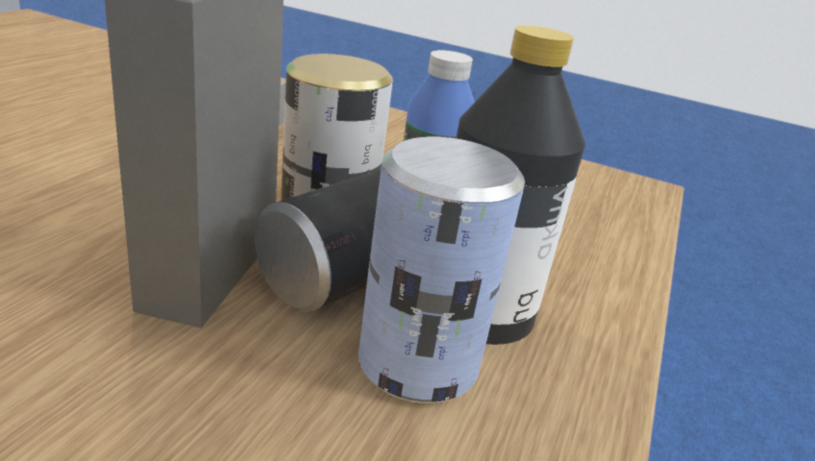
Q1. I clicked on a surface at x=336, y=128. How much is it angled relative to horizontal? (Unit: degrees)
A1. about 90 deg

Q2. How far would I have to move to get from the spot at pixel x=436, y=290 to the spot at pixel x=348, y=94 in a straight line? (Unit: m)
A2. about 0.18 meters

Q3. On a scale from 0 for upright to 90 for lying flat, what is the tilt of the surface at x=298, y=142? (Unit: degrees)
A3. about 0 deg

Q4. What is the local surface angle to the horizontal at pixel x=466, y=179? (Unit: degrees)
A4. about 0 deg

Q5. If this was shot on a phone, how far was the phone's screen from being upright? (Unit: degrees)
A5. about 29 deg

